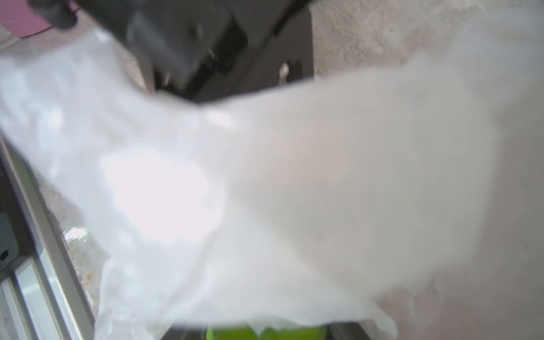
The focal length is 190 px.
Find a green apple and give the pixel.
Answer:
(264, 334)

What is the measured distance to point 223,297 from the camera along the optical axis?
0.062m

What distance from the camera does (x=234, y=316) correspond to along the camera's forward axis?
2.41 inches

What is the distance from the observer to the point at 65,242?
17.8 cm

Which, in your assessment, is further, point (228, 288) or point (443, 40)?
point (443, 40)

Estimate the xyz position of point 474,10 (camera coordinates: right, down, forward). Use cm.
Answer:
(15.7, -11.6, 14.4)

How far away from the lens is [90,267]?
0.170m

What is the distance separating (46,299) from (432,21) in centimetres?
39.4

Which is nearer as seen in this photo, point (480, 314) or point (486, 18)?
point (480, 314)

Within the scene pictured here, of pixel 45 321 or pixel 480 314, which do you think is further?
pixel 45 321

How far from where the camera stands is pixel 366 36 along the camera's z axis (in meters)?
0.156

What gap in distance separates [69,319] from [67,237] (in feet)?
0.216

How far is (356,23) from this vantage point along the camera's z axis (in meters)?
0.159

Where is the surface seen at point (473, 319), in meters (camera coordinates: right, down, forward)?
(0.129, 0.083, 0.118)

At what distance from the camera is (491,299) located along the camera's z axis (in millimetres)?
118

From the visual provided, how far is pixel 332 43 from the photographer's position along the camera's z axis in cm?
16.1

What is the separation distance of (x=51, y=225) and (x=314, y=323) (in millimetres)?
253

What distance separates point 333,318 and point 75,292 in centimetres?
22.6
